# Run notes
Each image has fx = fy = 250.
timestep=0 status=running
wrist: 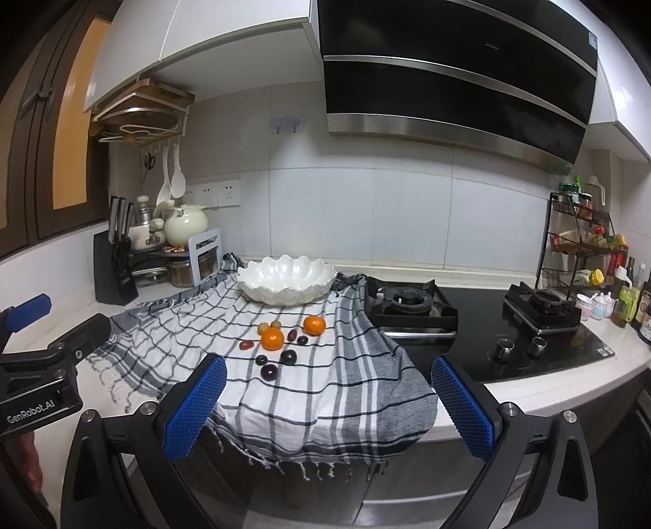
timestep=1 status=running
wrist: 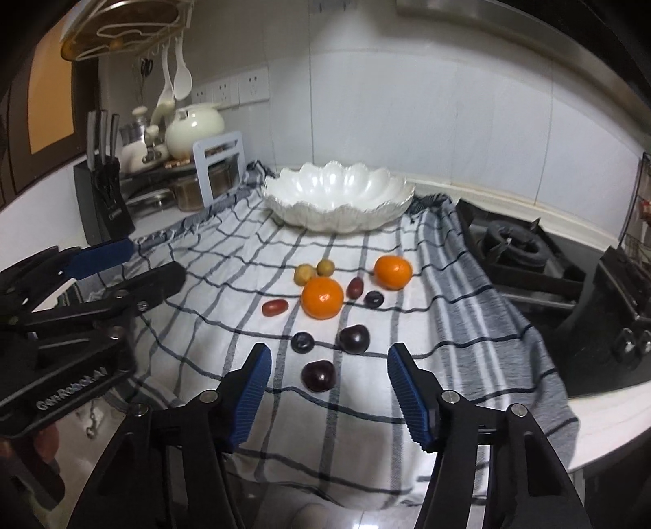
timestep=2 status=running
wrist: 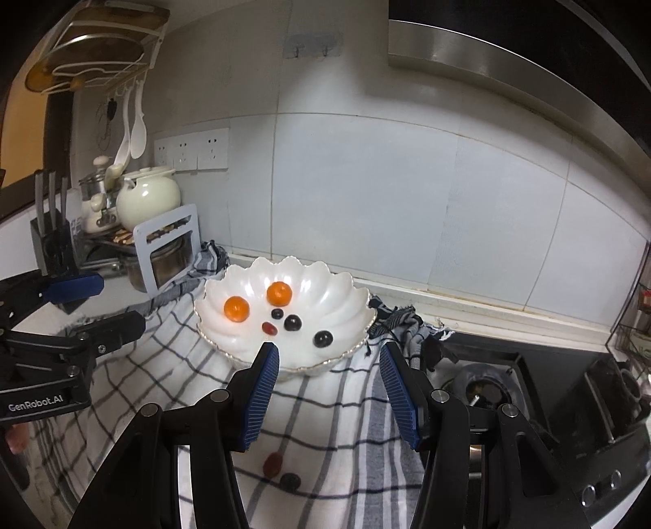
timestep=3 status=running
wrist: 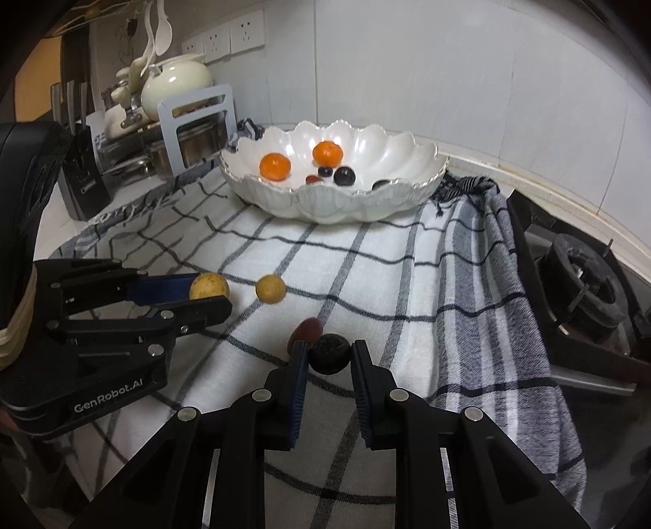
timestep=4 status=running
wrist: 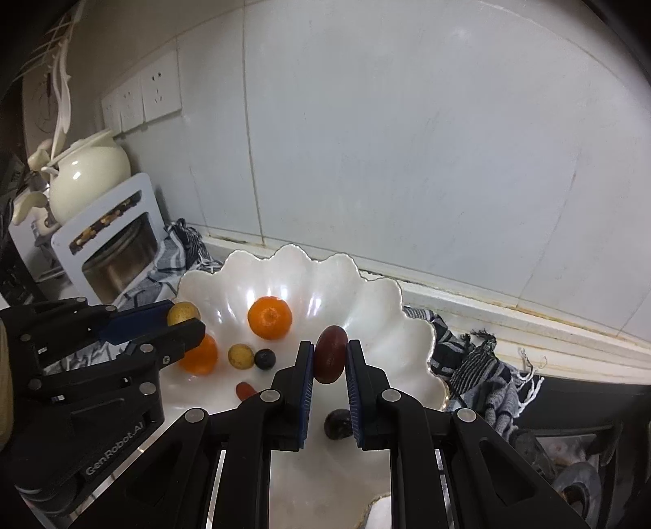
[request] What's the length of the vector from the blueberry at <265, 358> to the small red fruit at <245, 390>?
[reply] The 3D distance between the blueberry at <265, 358> and the small red fruit at <245, 390> comes to 39 mm.
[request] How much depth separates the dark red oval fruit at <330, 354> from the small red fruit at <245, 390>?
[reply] From the viewpoint, the small red fruit at <245, 390> is farther than the dark red oval fruit at <330, 354> by approximately 89 mm.
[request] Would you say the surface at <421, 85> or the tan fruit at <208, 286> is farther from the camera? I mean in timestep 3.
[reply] Of the surface at <421, 85> and the tan fruit at <208, 286>, the one farther from the camera is the surface at <421, 85>.
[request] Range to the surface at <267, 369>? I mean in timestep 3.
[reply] The camera is separated from the surface at <267, 369> by 151 mm.
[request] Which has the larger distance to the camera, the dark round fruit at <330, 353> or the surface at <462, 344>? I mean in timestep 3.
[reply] Of the dark round fruit at <330, 353> and the surface at <462, 344>, the one farther from the camera is the surface at <462, 344>.
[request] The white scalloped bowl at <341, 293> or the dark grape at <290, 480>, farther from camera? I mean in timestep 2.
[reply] Measured from the camera, the farther of the white scalloped bowl at <341, 293> and the dark grape at <290, 480> is the white scalloped bowl.
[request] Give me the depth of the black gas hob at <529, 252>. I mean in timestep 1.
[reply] The black gas hob at <529, 252> sits 299 mm from the camera.
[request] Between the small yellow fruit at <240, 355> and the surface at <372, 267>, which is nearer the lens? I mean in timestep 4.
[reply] Of the surface at <372, 267> and the small yellow fruit at <240, 355>, the one in front from the camera's view is the small yellow fruit at <240, 355>.
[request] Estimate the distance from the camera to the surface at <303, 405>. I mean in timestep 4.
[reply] Along the camera's viewing axis, the surface at <303, 405> is 75 mm out.
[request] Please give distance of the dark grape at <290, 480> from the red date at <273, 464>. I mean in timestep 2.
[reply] Taking depth into account, the dark grape at <290, 480> and the red date at <273, 464> are 26 mm apart.
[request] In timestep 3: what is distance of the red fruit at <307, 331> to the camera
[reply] The depth of the red fruit at <307, 331> is 157 mm.
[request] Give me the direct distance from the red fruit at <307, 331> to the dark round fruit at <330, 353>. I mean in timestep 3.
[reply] The distance of the red fruit at <307, 331> from the dark round fruit at <330, 353> is about 43 mm.
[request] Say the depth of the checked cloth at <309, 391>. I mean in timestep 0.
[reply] The checked cloth at <309, 391> sits 356 mm from the camera.
